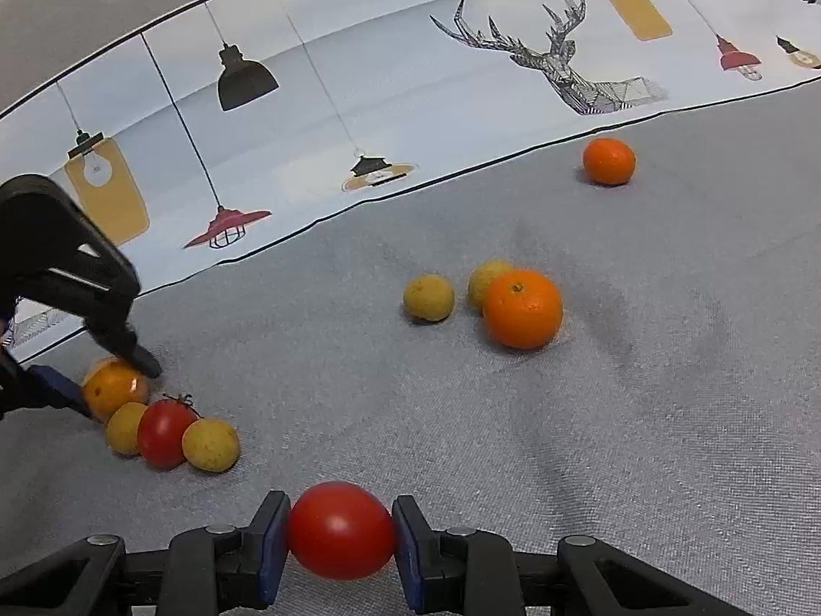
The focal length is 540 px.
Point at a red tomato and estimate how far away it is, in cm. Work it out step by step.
Pixel: (341, 534)
Endpoints: (341, 482), (341, 579)
Span in pixels = 579 - 482 = 97 px
Real span ≈ 2.4 cm
Depth = focal length × real span / span in pixels = 540 × 2.4 / 97 = 13.4 cm
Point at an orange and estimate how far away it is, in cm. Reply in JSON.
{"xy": [521, 303], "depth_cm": 22.8}
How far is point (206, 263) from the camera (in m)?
0.398
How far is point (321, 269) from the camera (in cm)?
33.9
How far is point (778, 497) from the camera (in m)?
0.141
